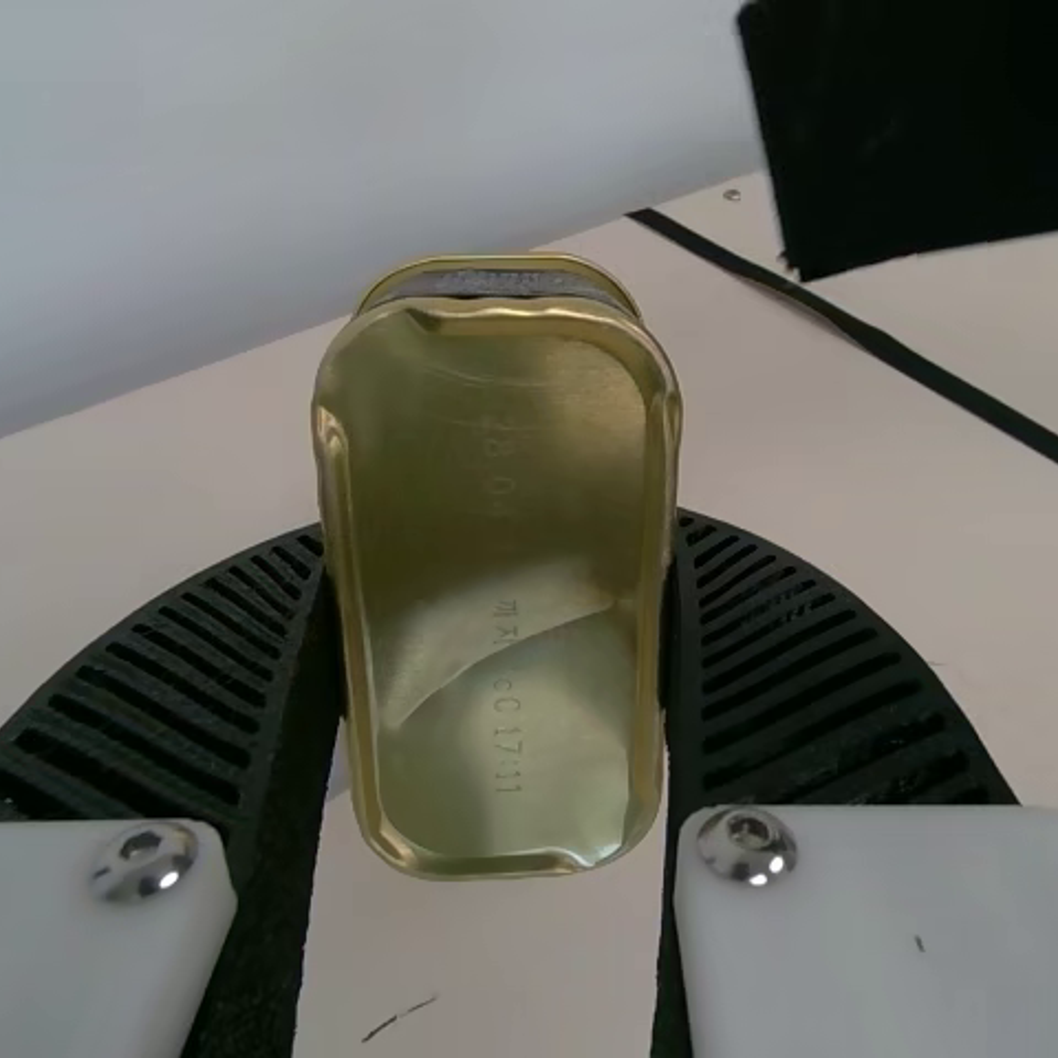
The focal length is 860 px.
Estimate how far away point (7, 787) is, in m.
0.081
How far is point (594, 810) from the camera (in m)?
0.123
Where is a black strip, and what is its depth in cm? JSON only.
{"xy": [964, 397], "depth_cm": 48.2}
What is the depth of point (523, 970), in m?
0.261
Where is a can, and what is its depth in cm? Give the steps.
Pixel: (501, 596)
Endpoints: (328, 570), (668, 562)
Apparent size = sqrt((668 - 328)^2 + (570 - 562)^2) = 340 px
True size ≈ 4.5 cm
Distance from the camera = focal length * true size / apparent size = 860 * 4.5 / 340 = 11.4 cm
